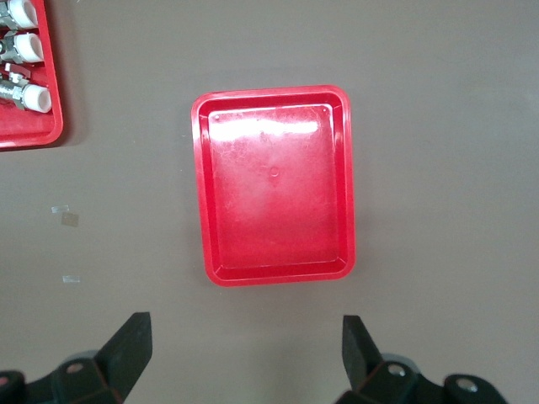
(1) Is the plain red tray seen at x=274, y=146 small enough across to fit a 50 cm opening? Reply YES or NO.
Solution: YES
(2) Looking at this photo, what's the depth of the plain red tray seen at x=274, y=146?
Solution: Maybe 57.5 cm.
